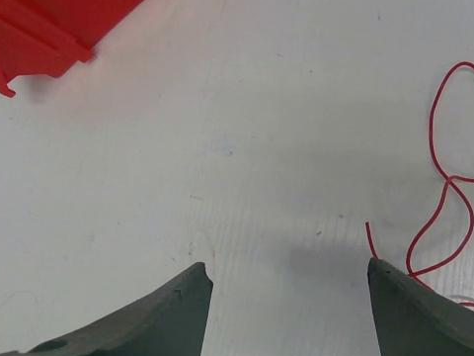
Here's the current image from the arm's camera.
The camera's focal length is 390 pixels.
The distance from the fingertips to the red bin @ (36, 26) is two hundred twenty-four millimetres.
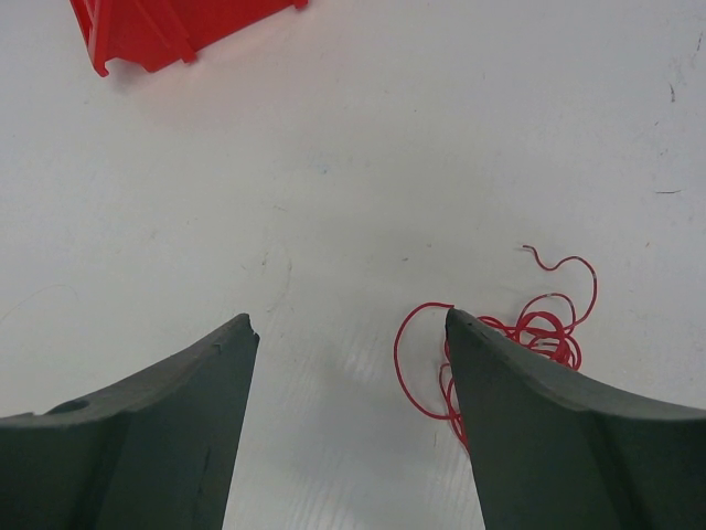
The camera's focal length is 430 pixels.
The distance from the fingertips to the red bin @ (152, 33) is two hundred forty-eight millimetres.
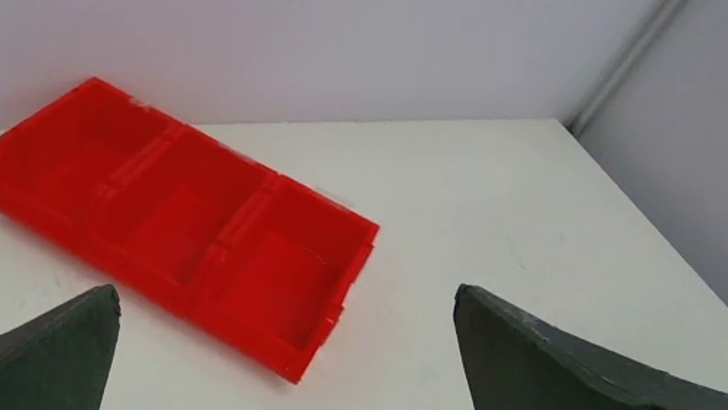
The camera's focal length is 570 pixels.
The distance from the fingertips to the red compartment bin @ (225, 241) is three hundred seventy-nine millimetres.
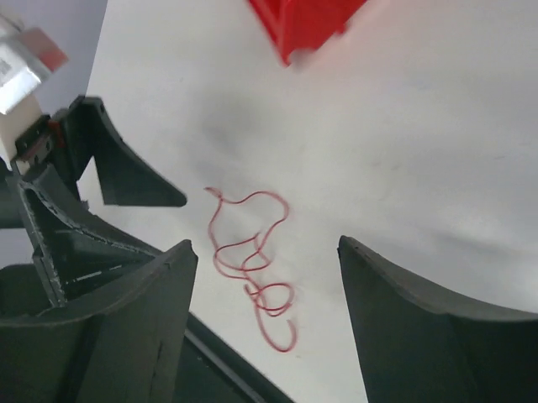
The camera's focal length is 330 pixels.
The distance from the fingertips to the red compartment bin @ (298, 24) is two hundred fourteen millimetres.
